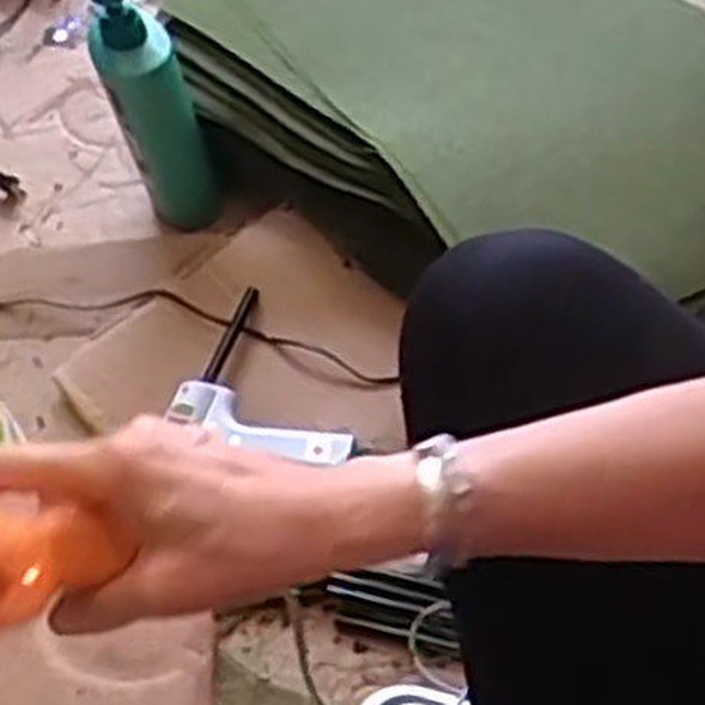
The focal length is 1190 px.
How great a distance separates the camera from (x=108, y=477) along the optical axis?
44.2 centimetres

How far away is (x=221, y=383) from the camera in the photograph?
3.317 feet

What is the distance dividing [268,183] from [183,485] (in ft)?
2.30

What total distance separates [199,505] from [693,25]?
78.1 cm

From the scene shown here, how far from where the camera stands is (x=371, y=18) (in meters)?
1.11

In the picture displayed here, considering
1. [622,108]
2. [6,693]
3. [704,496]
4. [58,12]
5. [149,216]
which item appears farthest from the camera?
[58,12]

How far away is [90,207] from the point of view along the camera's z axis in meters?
1.19

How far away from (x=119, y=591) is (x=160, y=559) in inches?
0.76

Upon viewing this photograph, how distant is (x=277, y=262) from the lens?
108.1cm

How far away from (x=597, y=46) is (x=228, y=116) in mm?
330

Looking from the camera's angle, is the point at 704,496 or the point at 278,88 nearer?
the point at 704,496

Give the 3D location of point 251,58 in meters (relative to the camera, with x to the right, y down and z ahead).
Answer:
(-0.084, -0.253, 1.088)

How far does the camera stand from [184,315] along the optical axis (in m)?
1.08

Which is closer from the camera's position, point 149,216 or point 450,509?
point 450,509

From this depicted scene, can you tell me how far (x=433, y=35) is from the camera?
1.08 meters

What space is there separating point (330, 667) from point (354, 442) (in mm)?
182

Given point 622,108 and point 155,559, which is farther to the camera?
point 622,108

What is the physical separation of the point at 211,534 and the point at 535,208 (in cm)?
57.5

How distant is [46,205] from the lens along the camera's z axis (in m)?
1.19

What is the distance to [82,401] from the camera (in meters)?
1.03

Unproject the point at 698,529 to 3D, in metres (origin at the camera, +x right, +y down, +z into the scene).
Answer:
(0.133, 0.068, 0.442)

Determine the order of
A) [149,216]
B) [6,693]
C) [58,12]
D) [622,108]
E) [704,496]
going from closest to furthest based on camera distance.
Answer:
[704,496] < [6,693] < [622,108] < [149,216] < [58,12]

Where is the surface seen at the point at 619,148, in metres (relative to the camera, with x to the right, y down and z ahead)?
(0.219, -0.166, 0.973)
